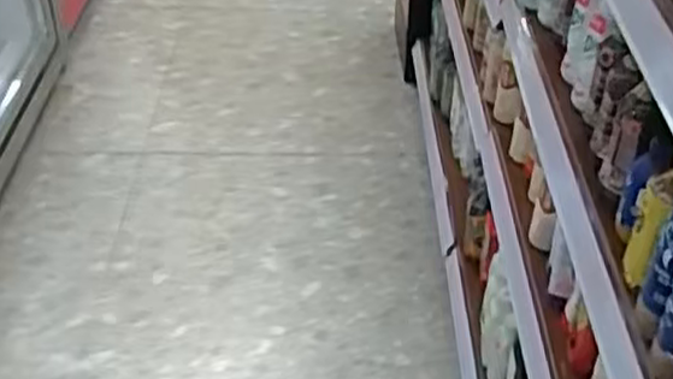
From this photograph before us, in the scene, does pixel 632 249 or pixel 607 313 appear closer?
pixel 632 249

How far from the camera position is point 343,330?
6.906 ft

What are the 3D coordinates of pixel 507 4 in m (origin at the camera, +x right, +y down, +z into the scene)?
(0.323, -0.350, 1.601)

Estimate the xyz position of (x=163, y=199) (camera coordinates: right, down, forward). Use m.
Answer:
(-0.483, 0.025, 2.608)

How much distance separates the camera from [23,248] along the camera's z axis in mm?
2430

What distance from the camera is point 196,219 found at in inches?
99.47

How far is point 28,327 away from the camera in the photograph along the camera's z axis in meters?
2.088

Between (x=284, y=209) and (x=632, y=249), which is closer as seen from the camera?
(x=632, y=249)

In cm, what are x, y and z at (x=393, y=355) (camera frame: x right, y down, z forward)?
(13.4, 37.8, 199.9)

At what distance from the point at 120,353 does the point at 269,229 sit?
61.5 centimetres

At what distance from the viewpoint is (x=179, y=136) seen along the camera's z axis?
9.458ft

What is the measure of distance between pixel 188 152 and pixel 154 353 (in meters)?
0.874

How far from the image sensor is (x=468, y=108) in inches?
86.27

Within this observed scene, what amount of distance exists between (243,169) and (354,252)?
47.8 centimetres

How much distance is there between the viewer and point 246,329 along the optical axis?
83.97 inches

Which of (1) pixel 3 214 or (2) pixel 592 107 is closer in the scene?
(2) pixel 592 107

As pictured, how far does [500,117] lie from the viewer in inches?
71.35

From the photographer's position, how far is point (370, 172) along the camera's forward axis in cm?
264.5

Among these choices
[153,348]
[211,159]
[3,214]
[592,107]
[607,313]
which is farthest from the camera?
[211,159]

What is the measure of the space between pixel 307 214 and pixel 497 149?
82.7 centimetres

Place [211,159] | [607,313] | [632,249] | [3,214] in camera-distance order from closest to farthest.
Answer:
1. [632,249]
2. [607,313]
3. [3,214]
4. [211,159]

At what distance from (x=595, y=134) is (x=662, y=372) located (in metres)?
0.370

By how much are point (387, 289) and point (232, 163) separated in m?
0.736
